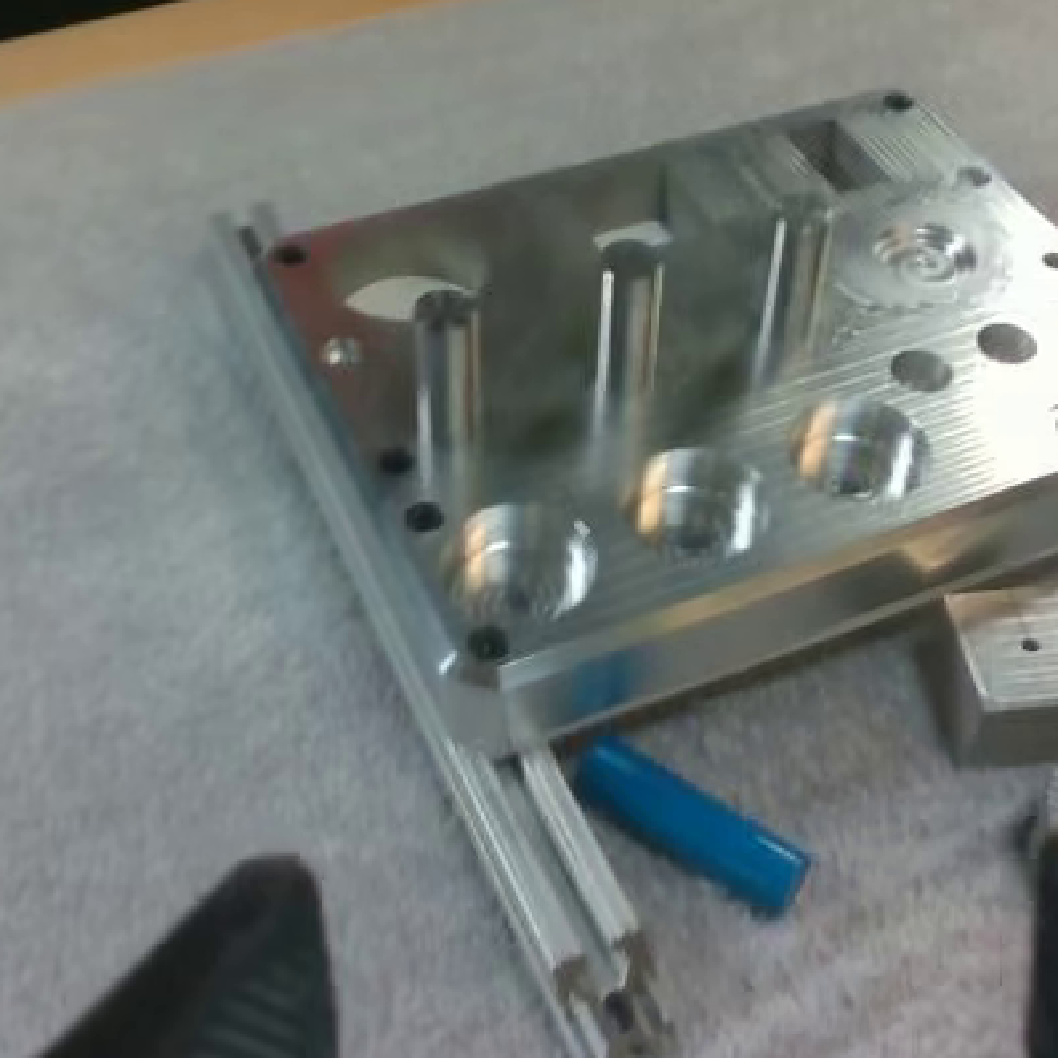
- Could you tell me the width of the blue cylinder? (Unit: cm)
- 1.8 centimetres
- how long is the thing, the blue cylinder
(Unit: cm)
- 6.7 centimetres
- depth from camera for the blue cylinder
(Unit: cm)
- 42.8 centimetres
